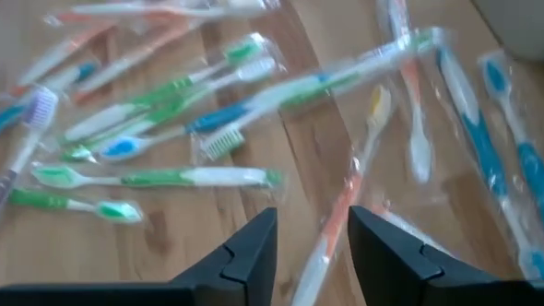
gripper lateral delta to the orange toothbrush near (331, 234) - Right by 0.017m
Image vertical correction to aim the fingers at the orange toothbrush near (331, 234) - Down
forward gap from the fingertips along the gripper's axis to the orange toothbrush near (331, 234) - 0.072m
